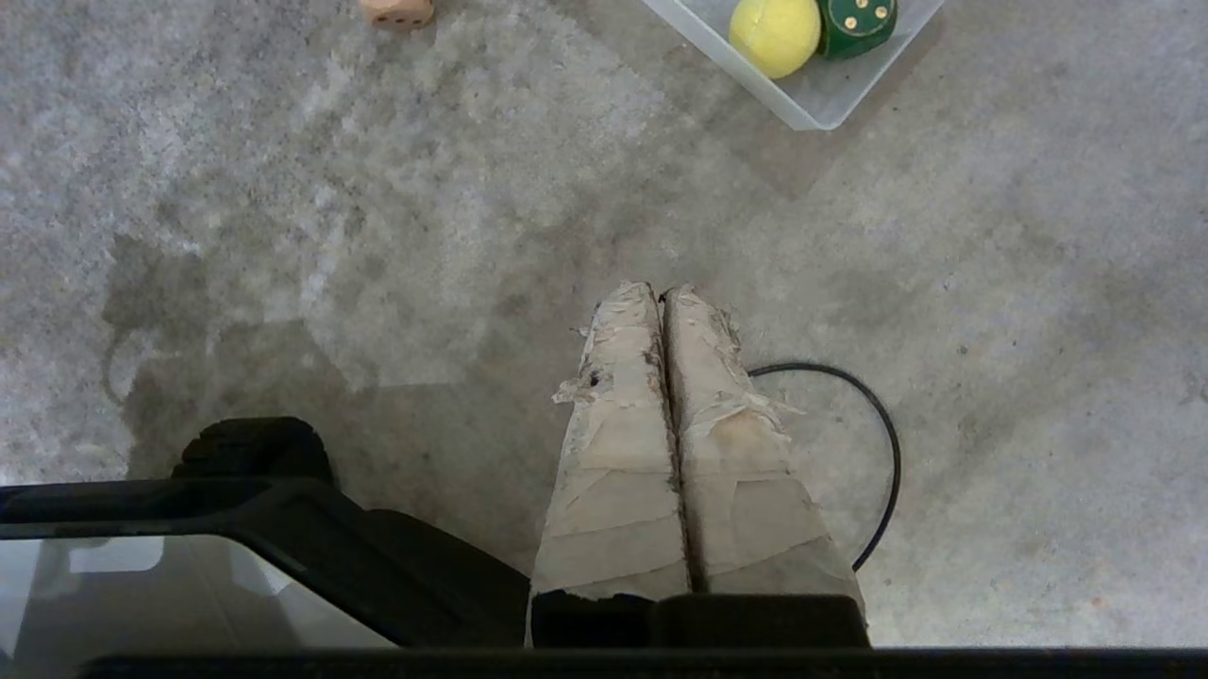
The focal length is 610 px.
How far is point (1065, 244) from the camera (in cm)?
48.7
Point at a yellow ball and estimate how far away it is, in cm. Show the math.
Location: (765, 43)
Endpoints: (729, 39), (818, 39)
Size in pixels = 818 - 729 = 89 px
Actual size ≈ 6.2 cm
Distance from the camera = focal length · actual size / size in pixels = 610 · 6.2 / 89 = 42.5 cm
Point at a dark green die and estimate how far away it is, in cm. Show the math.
Location: (865, 29)
Endpoints: (822, 29), (893, 29)
Size in pixels = 893 - 822 = 71 px
Actual size ≈ 4.9 cm
Distance from the camera = focal length · actual size / size in pixels = 610 · 4.9 / 71 = 42.1 cm
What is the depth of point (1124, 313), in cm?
49.5
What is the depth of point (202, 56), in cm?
51.0
